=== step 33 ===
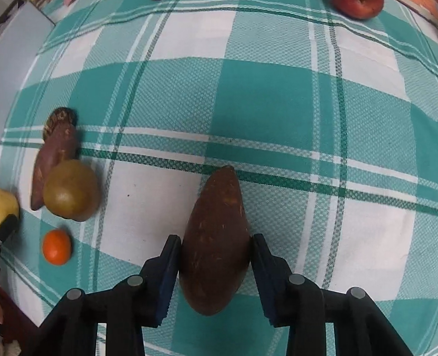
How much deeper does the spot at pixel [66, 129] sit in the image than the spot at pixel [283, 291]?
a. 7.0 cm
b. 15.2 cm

a

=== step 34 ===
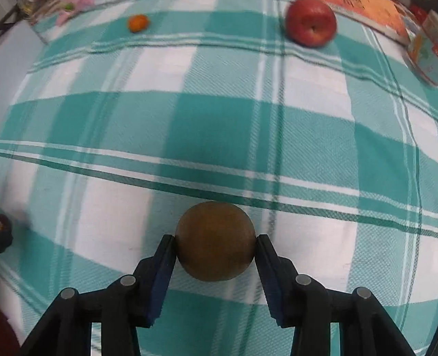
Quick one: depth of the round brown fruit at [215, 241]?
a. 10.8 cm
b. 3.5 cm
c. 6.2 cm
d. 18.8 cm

a

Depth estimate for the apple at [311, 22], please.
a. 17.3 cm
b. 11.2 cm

a

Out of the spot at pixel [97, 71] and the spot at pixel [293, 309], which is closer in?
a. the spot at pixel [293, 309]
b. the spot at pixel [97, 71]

a

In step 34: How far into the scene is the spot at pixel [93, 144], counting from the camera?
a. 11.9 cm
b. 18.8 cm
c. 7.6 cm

b

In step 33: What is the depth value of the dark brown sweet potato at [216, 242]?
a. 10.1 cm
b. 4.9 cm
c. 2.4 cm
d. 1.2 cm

a

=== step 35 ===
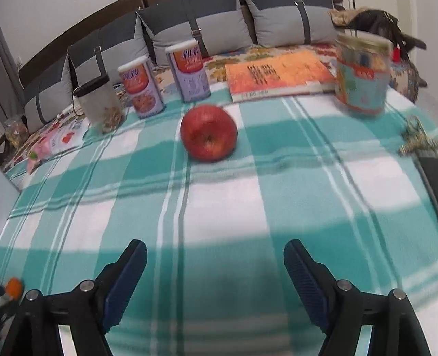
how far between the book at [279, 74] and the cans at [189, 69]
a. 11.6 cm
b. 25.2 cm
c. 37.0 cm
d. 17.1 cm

d

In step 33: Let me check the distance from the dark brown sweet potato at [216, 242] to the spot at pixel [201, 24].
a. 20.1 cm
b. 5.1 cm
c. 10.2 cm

a

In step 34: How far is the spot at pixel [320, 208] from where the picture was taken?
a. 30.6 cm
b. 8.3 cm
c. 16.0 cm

c

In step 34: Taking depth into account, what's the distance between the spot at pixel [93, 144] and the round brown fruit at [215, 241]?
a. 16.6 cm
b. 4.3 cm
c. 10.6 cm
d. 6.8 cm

a

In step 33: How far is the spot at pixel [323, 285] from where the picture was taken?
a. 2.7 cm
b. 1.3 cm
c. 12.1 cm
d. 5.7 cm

c

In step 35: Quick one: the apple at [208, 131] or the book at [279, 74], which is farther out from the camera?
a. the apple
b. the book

b

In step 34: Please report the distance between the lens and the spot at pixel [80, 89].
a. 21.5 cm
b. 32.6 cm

a

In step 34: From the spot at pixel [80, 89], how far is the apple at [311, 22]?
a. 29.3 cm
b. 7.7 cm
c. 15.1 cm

a

